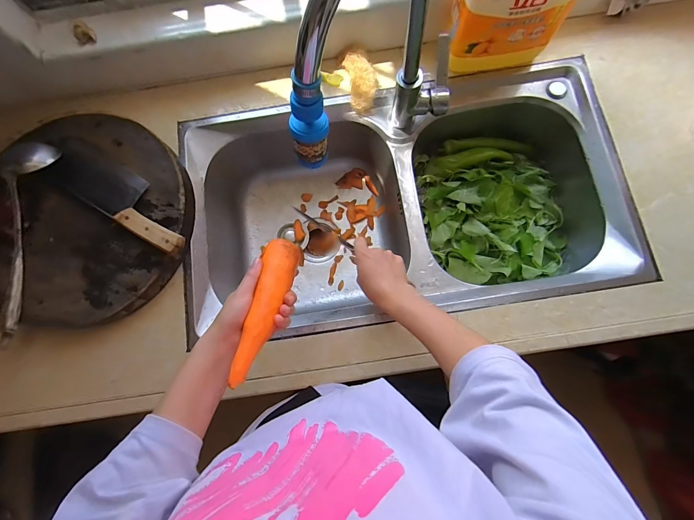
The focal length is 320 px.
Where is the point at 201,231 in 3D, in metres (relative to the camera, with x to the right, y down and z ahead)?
(-0.266, -0.052, 0.590)

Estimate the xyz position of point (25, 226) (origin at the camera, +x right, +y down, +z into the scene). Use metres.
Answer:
(-0.529, -0.056, 0.530)

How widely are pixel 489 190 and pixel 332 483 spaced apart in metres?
0.62

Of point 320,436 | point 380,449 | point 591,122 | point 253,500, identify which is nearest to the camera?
point 253,500

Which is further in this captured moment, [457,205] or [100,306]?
[457,205]

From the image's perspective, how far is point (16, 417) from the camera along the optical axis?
52.4cm

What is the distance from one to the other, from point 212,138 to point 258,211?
0.20 metres

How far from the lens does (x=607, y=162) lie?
568mm

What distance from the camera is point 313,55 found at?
11.23 inches

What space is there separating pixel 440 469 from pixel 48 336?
62.6 cm

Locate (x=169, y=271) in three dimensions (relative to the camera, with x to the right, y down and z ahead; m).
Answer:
(-0.299, 0.020, 0.543)

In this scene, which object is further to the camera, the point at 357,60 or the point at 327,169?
the point at 327,169

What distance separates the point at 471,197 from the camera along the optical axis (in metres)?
0.66

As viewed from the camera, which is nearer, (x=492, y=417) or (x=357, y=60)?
(x=492, y=417)

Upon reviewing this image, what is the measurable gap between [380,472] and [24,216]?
0.66m

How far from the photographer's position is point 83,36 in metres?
0.53

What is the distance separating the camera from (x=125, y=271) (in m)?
0.52

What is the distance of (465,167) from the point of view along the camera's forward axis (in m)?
0.68

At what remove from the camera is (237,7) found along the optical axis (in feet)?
1.80

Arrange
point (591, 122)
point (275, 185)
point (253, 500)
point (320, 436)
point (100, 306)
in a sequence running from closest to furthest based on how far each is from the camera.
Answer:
point (253, 500)
point (320, 436)
point (100, 306)
point (591, 122)
point (275, 185)

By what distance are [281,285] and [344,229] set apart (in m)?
0.40

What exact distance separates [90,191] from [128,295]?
0.635 feet

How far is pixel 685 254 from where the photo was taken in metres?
0.53
